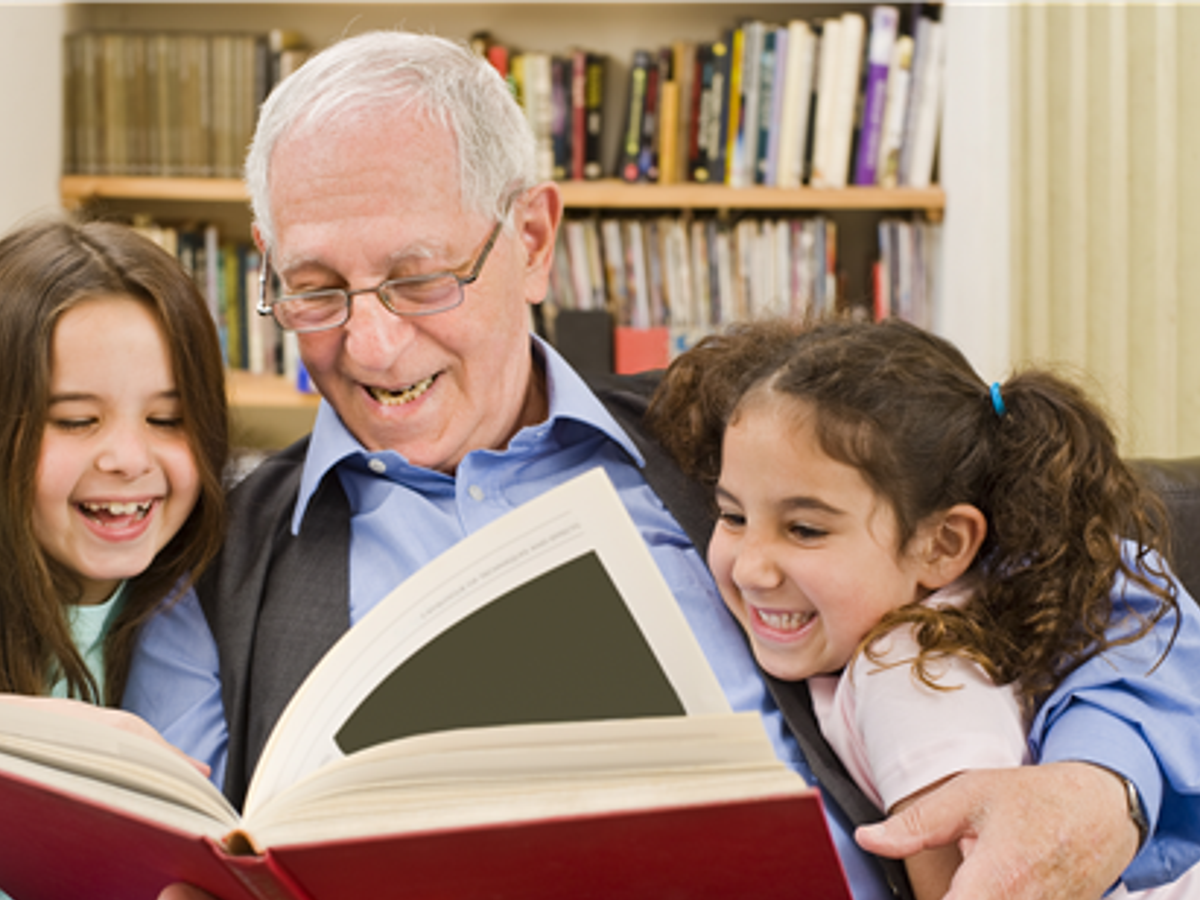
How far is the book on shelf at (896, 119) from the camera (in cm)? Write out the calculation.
Opposite edges: (904, 34), (886, 186)
Real span ≈ 39.1 cm
Span in pixels = √((904 − 886)² + (186 − 34)²) = 153 px
Focal length ≈ 1150 px
Depth = focal length × real span / span in pixels = 1150 × 39.1 / 153 = 293.9 cm
